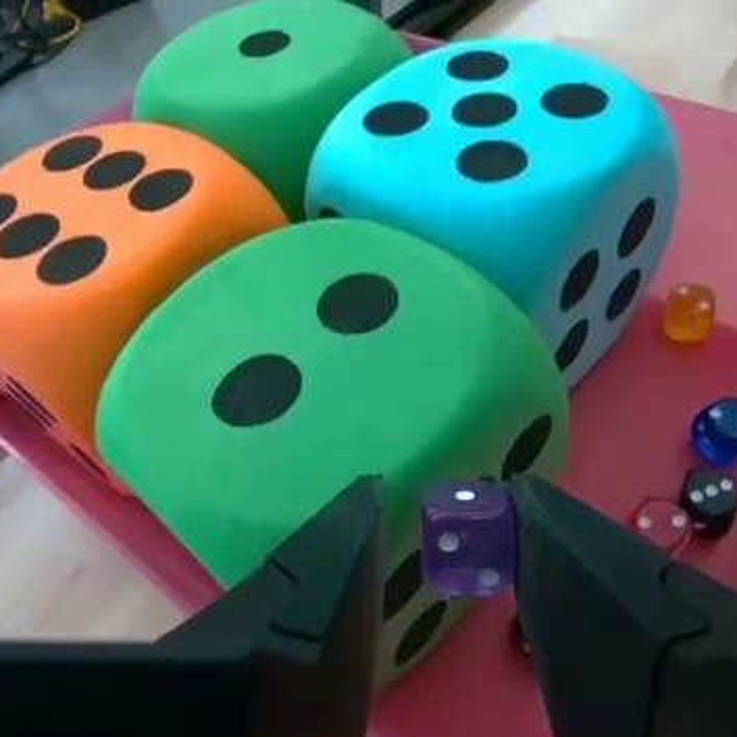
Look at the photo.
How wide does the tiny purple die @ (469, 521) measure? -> 0.5 inches
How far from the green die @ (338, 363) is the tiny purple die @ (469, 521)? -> 1.7 inches
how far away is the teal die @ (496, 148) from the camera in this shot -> 6.4 inches
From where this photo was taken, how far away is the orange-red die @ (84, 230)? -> 6.5 inches
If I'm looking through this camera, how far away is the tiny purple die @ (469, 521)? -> 3.9 inches
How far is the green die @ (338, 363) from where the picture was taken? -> 5.1 inches
